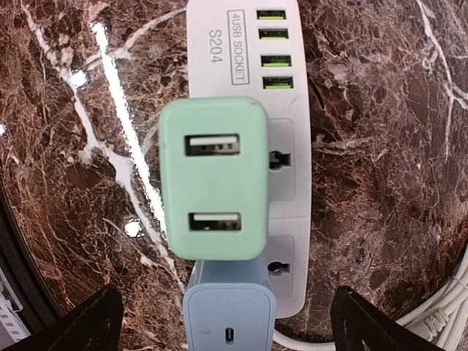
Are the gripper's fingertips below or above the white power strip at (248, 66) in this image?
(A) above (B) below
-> (B) below
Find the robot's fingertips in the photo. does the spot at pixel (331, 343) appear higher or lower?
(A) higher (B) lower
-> (B) lower
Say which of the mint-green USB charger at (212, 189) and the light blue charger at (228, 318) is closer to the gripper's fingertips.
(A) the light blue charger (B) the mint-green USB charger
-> (A) the light blue charger
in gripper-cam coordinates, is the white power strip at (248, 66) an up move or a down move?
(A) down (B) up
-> (B) up
